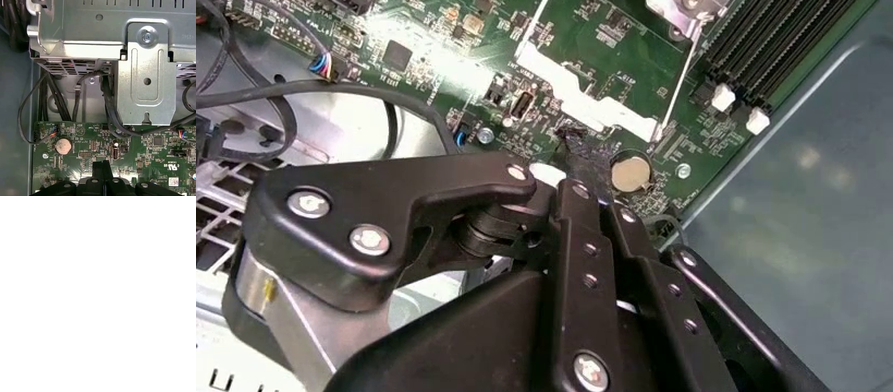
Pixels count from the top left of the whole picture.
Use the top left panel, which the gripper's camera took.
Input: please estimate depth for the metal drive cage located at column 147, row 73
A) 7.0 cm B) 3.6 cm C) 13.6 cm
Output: C
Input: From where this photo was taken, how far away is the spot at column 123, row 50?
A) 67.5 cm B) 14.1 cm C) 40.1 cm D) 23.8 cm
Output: B
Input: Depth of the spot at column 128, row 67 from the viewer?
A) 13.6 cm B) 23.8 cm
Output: A
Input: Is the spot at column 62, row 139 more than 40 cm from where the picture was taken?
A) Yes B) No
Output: B
